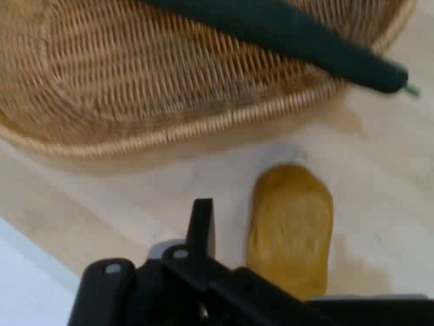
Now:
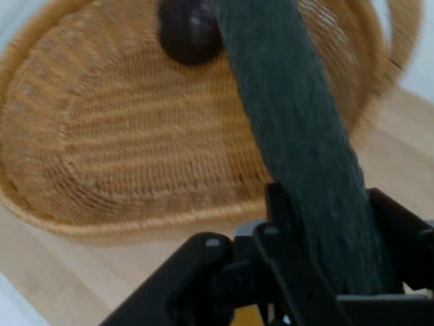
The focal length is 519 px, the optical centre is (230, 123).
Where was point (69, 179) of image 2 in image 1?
[62, 103]
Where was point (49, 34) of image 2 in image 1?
out of view
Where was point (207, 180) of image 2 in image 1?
[226, 87]
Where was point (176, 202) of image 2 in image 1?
[192, 114]
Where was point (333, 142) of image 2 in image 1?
moved
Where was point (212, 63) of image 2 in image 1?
out of view
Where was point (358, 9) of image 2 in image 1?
out of view
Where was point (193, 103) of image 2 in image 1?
hidden
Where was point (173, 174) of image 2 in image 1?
[185, 84]
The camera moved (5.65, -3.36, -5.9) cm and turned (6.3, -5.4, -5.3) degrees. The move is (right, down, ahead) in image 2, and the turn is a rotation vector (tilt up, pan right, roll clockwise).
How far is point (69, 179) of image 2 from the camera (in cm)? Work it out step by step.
Same point in image 1: (62, 103)
Lens distortion: small
With the camera's turn undone = (62, 103) rotated by (-6.3, 5.4, 5.3) degrees = (114, 147)
Shift in x = 114 − 69 = 45 px
Pixels from centre = 114 − 230 = -116 px
Depth = (focal length × move right − pixels from centre × move ahead) ÷ shift = (519 × 5.65 − (-116) × (-5.9)) ÷ 45 = (2932.35 − 684.4) ÷ 45 = 2247.95 ÷ 45 = 50.0 cm
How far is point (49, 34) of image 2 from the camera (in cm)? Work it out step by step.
Same point in image 1: out of view, so can't triangulate
Estimated depth ≈ 52.6 cm
